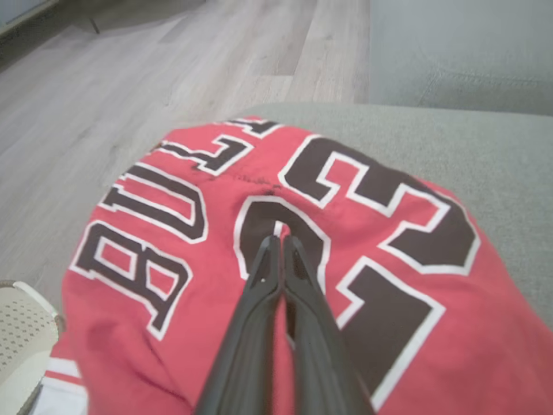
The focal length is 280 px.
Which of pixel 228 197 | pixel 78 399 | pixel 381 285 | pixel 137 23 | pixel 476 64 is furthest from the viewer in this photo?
pixel 137 23

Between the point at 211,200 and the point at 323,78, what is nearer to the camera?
the point at 211,200

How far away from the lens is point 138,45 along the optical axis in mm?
1380

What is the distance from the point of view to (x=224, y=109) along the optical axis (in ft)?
3.122

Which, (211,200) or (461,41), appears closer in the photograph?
(211,200)

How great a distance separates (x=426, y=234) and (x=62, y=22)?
8.126 feet

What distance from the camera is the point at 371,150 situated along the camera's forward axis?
22.6 centimetres

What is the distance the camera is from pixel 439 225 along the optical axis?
95 mm

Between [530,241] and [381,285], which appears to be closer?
[381,285]

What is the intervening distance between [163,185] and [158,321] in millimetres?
56

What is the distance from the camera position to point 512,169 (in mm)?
195

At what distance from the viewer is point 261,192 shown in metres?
0.107

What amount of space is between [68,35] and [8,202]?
132.8cm

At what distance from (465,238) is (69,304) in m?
0.146

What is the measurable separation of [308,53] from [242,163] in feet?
3.924

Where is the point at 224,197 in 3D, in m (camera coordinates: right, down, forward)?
(-0.020, -0.004, 0.108)

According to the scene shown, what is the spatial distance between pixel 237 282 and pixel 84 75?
1533 mm

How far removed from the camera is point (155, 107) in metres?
1.010

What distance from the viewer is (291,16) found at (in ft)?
4.659

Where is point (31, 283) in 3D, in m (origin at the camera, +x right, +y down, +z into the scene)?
(-0.544, 0.168, 0.605)

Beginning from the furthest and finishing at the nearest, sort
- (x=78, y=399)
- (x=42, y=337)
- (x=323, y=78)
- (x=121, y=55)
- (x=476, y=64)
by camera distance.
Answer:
(x=121, y=55), (x=323, y=78), (x=42, y=337), (x=476, y=64), (x=78, y=399)

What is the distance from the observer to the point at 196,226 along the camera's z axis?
0.109 meters

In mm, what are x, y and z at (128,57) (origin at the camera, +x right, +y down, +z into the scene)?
(-677, -689, 1306)
